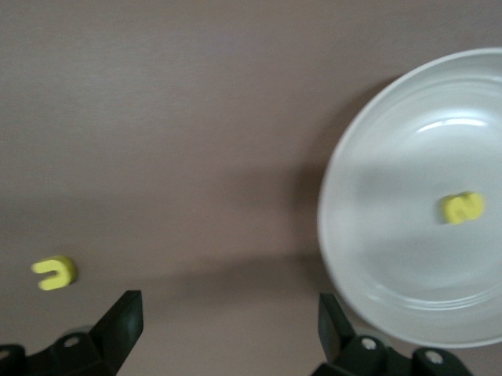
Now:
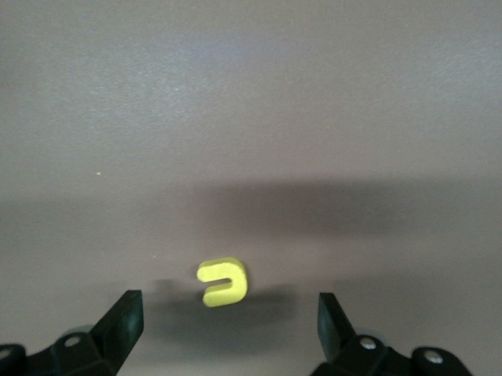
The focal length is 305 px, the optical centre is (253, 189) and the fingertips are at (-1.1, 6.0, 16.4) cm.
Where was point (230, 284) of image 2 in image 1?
[57, 274]
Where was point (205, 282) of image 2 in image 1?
[40, 273]
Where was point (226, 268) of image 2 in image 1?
[52, 263]
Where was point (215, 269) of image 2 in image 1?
[45, 265]
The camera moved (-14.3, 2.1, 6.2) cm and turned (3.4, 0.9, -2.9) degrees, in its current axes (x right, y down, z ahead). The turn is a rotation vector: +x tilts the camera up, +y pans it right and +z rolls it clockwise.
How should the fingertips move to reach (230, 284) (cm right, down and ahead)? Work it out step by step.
Match in image 1: (57, 274)
Lens distortion: small
Corrected for the turn = (57, 274) rotated by (-3.4, -0.9, 2.9) degrees = (42, 284)
Shift in x = 42 − 230 = -188 px
Pixels from centre = 42 − 253 = -211 px
Depth = (focal length × move right − pixels from centre × move ahead) ÷ shift = (305 × (-14.3) − (-211) × 6.2) ÷ (-188) = (-4361.5 − (-1308.2)) ÷ (-188) = -3053.3 ÷ (-188) = 16.2 cm
Right of the camera = (x − centre x) × depth ÷ focal length = (230 − 253) × 16.2 ÷ 305 = -1.2 cm
Down from the camera = (y − centre y) × depth ÷ focal length = (284 − 189) × 16.2 ÷ 305 = 5.0 cm
From the fingertips = (right, down, depth) − fingertips = (-1.2, 5.0, 16.2) − (-1.1, 6.0, 16.4) = (-0.1, -1.0, -0.2) cm
Between the fingers? yes
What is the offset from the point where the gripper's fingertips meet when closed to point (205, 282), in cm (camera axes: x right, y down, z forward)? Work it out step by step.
Match in image 1: (40, 273)
Lens distortion: small
Corrected for the turn = (40, 273) rotated by (-3.4, -0.9, 2.9) degrees = (24, 282)
Shift in x = 24 − 205 = -181 px
Pixels from centre = 24 − 253 = -229 px
Depth = (focal length × move right − pixels from centre × move ahead) ÷ shift = (305 × (-14.3) − (-229) × 6.2) ÷ (-181) = (-4361.5 − (-1419.8)) ÷ (-181) = -2941.7 ÷ (-181) = 16.3 cm
Right of the camera = (x − centre x) × depth ÷ focal length = (205 − 253) × 16.3 ÷ 305 = -2.6 cm
Down from the camera = (y − centre y) × depth ÷ focal length = (282 − 189) × 16.3 ÷ 305 = 5.0 cm
From the fingertips = (right, down, depth) − fingertips = (-2.6, 5.0, 16.3) − (-1.1, 6.0, 16.4) = (-1.5, -1.0, -0.1) cm
Between the fingers? maybe
